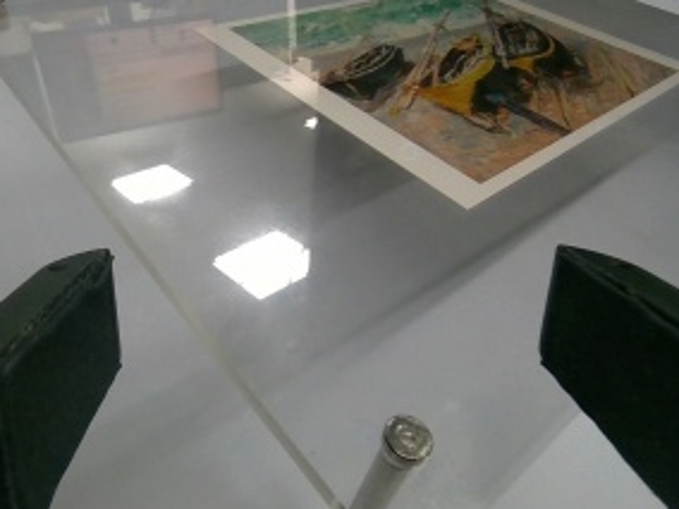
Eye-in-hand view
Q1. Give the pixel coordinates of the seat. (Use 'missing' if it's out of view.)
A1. missing

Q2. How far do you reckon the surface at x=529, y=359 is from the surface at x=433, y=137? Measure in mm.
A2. 87mm

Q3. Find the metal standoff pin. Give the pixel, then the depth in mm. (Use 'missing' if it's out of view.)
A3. x=390, y=462, 85mm

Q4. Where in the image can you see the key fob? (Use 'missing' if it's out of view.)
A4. missing

